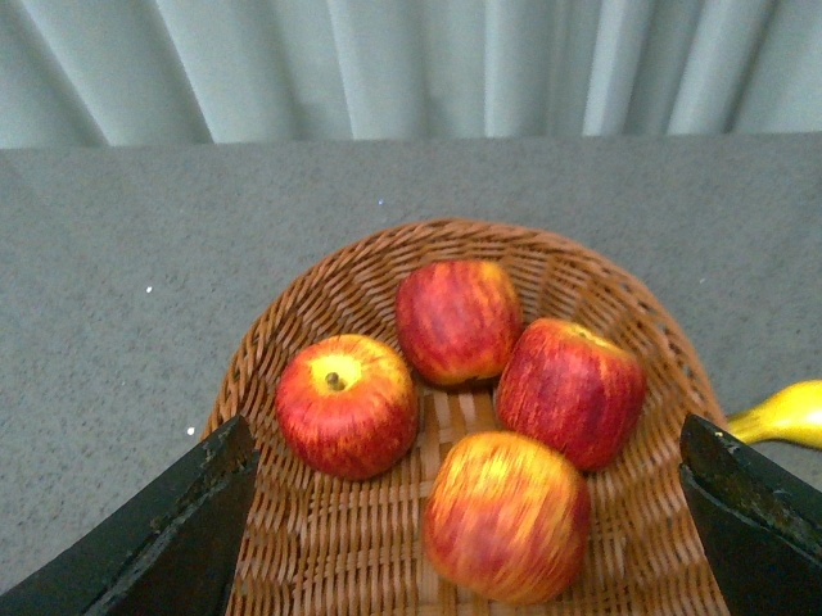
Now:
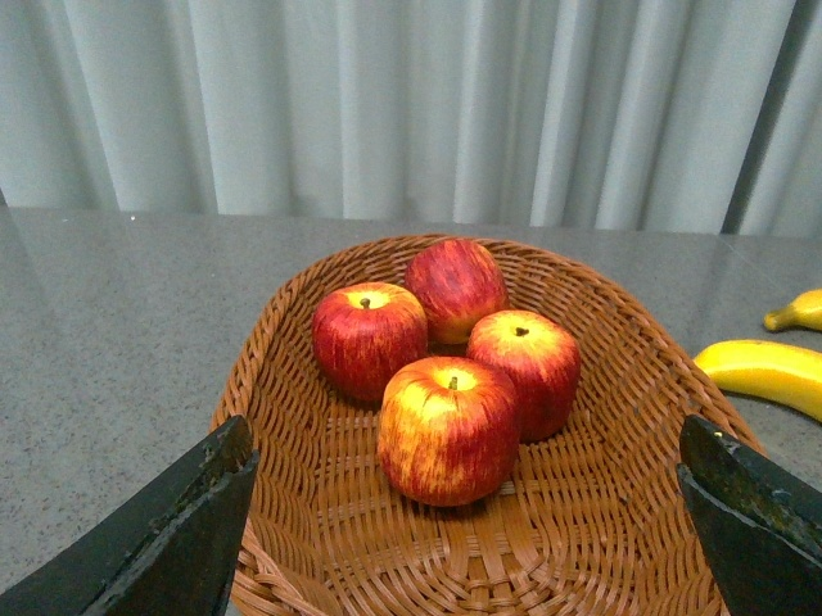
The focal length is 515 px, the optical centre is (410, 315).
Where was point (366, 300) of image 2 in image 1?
[333, 376]
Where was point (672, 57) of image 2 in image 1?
out of view
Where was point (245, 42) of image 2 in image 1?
out of view
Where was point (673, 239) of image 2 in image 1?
[775, 147]
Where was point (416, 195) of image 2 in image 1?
[440, 101]
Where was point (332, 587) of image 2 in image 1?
out of view
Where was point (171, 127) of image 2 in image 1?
[137, 41]
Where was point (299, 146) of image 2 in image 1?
[291, 50]
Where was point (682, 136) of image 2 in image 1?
out of view
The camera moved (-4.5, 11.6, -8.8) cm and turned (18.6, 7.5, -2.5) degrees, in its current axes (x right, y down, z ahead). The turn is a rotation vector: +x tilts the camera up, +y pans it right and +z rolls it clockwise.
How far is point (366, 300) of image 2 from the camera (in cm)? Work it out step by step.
In image 1: (333, 376)
Lens distortion: small
With the camera's turn undone = (333, 376) rotated by (-18.6, -7.5, 2.5) degrees = (243, 559)
Shift in y = 559 - 300 = 259 px
Pixels from centre = 559 - 315 = 244 px
Depth = (focal length * move down - pixels from centre * move ahead) / shift = (515 * 11.6 - 244 * (-8.8)) / 259 = (5974 - (-2147.2)) / 259 = 8121.2 / 259 = 31.4 cm
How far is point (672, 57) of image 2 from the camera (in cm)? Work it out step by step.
In image 1: out of view, so can't triangulate
Estimated depth ≈ 55.9 cm
